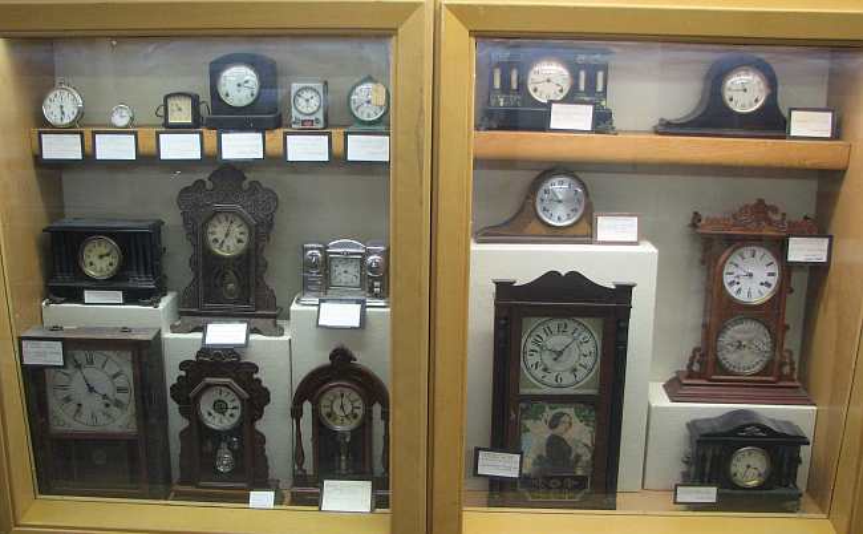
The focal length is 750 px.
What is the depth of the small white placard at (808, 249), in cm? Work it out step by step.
Opposite edges: (786, 249), (830, 249)
Real span ~ 8.4 cm
Span in pixels = 830 - 786 = 44 px
Distance = focal length * real span / span in pixels = 750 * 8.4 / 44 = 143.2 cm
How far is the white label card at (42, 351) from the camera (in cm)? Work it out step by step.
Opposite edges: (21, 351), (63, 353)
Real span ~ 7.9 cm
Span in pixels = sqrt((63 - 21)**2 + (353 - 351)**2) = 42 px
Distance = focal length * real span / span in pixels = 750 * 7.9 / 42 = 141.1 cm
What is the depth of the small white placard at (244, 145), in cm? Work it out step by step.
Opposite edges: (219, 145), (264, 145)
Real span ~ 8.2 cm
Span in pixels = 264 - 219 = 45 px
Distance = focal length * real span / span in pixels = 750 * 8.2 / 45 = 136.7 cm
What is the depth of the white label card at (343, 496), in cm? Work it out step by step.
Opposite edges: (320, 495), (372, 497)
Real span ~ 9.7 cm
Span in pixels = sqrt((372 - 320)**2 + (497 - 495)**2) = 52 px
Distance = focal length * real span / span in pixels = 750 * 9.7 / 52 = 139.9 cm
